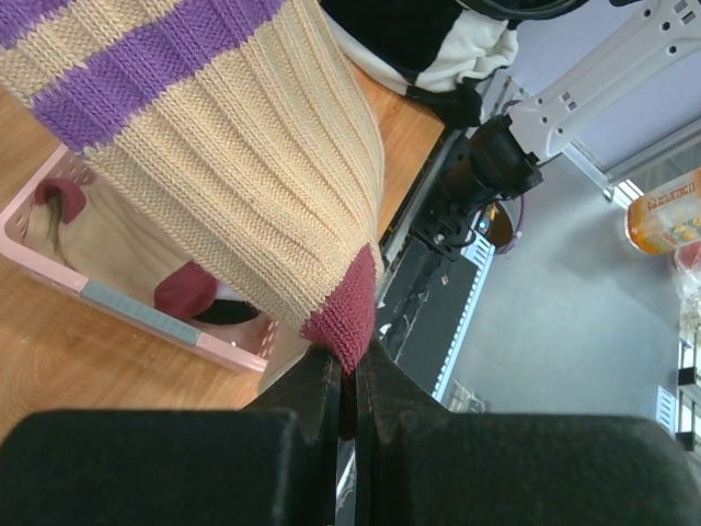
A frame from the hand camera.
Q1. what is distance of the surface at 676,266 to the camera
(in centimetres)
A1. 80.8

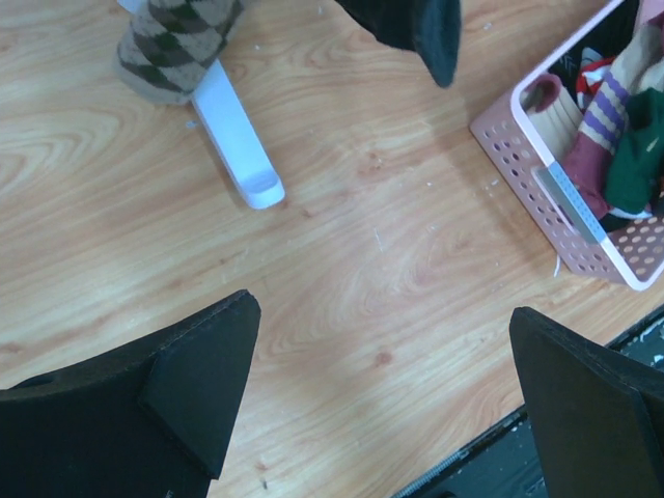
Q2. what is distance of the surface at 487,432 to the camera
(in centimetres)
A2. 41.6

